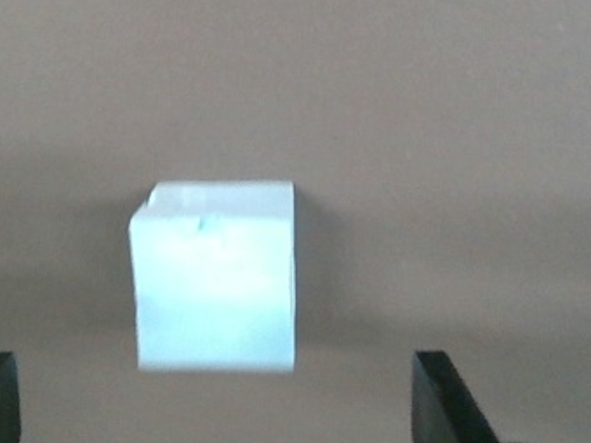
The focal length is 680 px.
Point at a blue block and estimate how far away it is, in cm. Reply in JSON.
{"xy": [212, 244], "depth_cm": 24.8}
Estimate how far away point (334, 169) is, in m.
0.299
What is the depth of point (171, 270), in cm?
25.0
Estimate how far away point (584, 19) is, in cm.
28.3
